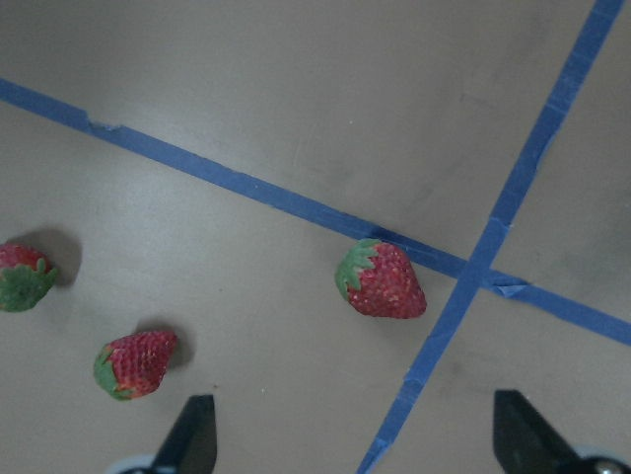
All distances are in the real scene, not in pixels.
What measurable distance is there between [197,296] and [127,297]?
37 millimetres

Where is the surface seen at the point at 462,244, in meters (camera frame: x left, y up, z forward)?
(-0.065, -0.002, 0.203)

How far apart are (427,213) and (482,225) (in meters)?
0.024

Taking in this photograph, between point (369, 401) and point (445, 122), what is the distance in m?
0.139

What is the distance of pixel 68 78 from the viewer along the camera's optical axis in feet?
0.666

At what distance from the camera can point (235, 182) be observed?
0.681 feet

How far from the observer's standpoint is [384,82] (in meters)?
0.188

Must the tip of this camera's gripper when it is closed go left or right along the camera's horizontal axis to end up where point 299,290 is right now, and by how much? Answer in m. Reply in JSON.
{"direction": "left", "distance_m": 0.021}

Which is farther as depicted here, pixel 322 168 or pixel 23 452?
pixel 23 452

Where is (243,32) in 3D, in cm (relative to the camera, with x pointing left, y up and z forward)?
(3.1, 8.6, 18.9)

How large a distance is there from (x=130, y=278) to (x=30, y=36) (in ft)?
0.385

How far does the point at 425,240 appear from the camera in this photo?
8.08 inches

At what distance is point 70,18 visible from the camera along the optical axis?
196 mm

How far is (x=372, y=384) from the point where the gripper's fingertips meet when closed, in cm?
7.2

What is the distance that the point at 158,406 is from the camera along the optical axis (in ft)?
0.814

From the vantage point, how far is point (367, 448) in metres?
0.239

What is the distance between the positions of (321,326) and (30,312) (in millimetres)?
155

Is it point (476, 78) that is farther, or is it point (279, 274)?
point (279, 274)

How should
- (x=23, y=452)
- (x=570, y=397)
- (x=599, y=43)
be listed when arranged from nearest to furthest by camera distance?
(x=599, y=43) < (x=570, y=397) < (x=23, y=452)

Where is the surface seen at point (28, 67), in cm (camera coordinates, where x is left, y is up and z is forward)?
(12.9, 7.7, 20.4)

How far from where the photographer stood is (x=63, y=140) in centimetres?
21.1

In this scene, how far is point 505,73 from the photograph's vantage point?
0.182 m

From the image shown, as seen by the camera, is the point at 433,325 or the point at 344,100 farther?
the point at 433,325

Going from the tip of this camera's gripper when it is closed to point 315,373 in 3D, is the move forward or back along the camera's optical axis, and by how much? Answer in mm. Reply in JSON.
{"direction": "forward", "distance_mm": 70}

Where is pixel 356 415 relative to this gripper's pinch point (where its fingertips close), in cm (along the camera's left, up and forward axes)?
(-0.8, -3.3, 7.4)

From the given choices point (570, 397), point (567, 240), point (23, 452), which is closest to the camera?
point (567, 240)

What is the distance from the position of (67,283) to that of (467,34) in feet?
0.722
